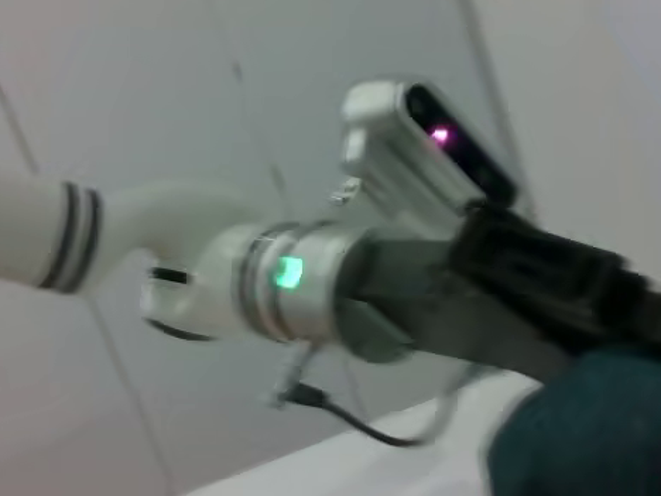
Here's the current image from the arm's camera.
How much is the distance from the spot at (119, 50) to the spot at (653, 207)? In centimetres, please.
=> Approx. 83.1 centimetres.
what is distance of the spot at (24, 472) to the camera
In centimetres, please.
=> Approx. 144.0 centimetres.
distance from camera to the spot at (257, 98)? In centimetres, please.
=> Approx. 136.0 centimetres.
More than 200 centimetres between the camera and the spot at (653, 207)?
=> No.
